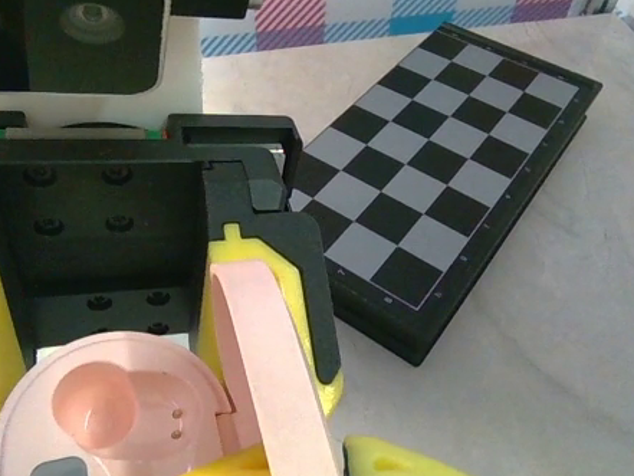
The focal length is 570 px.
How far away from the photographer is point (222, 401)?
104mm

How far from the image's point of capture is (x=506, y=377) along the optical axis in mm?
408

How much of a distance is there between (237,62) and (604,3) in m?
0.505

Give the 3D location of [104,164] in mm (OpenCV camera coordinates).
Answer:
(-47, -16, 124)

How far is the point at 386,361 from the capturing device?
1.352ft

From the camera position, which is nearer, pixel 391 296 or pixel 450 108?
pixel 391 296

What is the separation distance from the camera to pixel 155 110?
13.8cm

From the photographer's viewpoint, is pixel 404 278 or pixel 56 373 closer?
pixel 56 373

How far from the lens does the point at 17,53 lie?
9.3 centimetres

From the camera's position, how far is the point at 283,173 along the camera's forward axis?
15.4cm

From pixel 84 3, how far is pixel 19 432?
69mm

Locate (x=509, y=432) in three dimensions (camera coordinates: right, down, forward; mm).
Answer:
(132, 133, 382)

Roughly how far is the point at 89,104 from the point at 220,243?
4.7 centimetres

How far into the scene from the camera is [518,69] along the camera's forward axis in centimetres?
57.3

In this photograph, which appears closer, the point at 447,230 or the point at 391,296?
the point at 391,296

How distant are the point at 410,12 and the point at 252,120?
2.129 feet

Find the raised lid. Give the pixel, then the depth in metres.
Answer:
(276, 397), 0.070 metres

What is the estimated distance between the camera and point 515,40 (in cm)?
68.3
